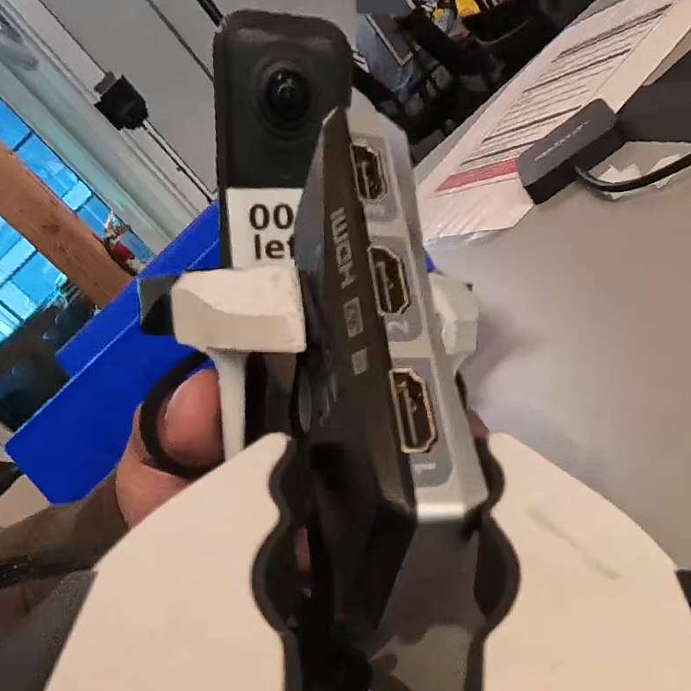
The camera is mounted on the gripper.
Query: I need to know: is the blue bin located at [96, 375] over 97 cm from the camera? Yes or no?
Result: no
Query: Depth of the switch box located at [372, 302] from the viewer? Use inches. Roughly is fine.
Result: 5 in
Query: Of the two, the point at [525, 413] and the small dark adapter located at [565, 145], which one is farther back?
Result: the small dark adapter located at [565, 145]
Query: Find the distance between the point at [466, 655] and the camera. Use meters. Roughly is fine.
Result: 0.20 m
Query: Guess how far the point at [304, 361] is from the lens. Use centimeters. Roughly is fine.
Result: 15 cm
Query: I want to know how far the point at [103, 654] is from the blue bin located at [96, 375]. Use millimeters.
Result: 375 mm
